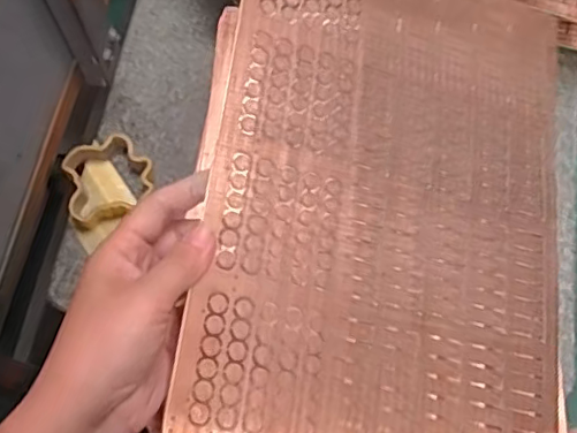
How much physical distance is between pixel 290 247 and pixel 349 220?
42 millimetres

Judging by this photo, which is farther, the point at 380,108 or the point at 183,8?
the point at 183,8

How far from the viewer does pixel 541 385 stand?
42.9 cm

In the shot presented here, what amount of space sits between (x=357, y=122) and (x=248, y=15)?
0.094 m

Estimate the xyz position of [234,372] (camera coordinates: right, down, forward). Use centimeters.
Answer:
(-2.9, 8.1, 34.8)

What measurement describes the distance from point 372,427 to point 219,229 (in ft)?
0.449

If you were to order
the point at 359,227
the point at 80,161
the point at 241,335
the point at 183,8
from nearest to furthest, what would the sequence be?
the point at 241,335, the point at 359,227, the point at 80,161, the point at 183,8

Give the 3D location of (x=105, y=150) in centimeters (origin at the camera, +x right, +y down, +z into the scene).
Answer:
(-15.8, -5.7, 55.6)

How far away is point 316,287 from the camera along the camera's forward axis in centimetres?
37.6

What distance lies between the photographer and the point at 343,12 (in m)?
0.422

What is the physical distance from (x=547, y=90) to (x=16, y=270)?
40.7 centimetres

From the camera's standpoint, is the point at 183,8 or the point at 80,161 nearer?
the point at 80,161

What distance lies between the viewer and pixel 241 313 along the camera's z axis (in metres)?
0.356

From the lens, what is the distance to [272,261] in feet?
1.210

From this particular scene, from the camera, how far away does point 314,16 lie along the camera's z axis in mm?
413

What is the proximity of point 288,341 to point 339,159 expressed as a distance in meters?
0.112

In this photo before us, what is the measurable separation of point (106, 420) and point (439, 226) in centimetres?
22.8

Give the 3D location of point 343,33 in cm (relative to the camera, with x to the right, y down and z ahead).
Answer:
(3.5, -11.7, 41.9)

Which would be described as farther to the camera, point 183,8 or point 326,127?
point 183,8

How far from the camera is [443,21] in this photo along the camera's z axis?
455 millimetres

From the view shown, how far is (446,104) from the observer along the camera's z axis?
440 mm

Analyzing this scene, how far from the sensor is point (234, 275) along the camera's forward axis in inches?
14.12

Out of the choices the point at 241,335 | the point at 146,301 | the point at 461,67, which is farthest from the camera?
the point at 461,67
